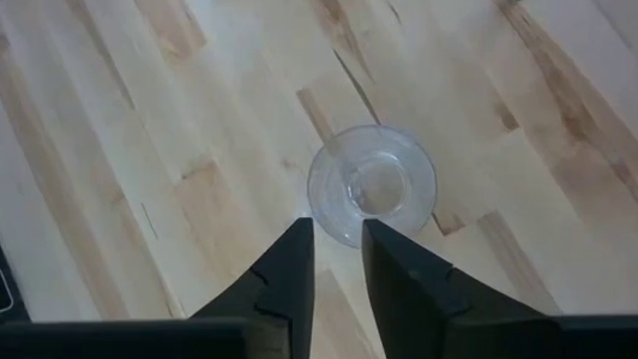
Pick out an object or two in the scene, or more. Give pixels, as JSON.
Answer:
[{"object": "small clear glass cup", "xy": [372, 201]}]

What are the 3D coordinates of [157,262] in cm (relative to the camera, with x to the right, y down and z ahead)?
(-13.9, 7.1, 33.6)

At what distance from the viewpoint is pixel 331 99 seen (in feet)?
1.026

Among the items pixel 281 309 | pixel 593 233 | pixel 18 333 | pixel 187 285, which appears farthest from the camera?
pixel 187 285

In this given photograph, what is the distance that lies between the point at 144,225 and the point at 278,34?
7.90 inches

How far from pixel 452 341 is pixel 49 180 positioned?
1.327 ft

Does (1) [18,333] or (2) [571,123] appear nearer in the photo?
(1) [18,333]

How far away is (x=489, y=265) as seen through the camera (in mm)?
288

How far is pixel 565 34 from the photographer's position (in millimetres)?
283

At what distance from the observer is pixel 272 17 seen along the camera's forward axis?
0.324 m

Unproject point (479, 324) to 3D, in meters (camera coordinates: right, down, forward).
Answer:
(0.022, 0.020, 0.056)

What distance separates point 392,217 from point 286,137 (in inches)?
4.17

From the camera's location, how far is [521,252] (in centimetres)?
28.4

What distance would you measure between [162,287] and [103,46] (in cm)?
22.6

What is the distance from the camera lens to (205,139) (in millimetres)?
331

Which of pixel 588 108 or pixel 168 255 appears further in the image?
pixel 168 255

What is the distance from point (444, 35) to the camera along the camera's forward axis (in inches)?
11.74

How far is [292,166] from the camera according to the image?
1.039ft
